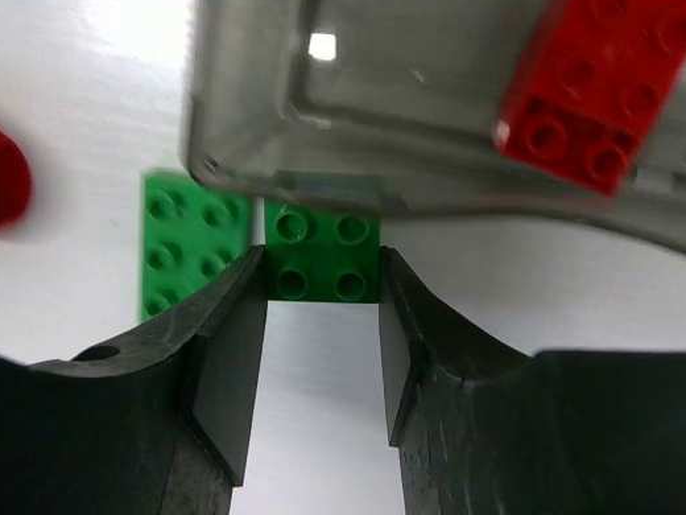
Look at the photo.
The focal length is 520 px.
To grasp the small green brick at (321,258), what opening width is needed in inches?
1
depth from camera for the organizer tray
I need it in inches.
6
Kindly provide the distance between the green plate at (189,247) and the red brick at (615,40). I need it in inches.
5
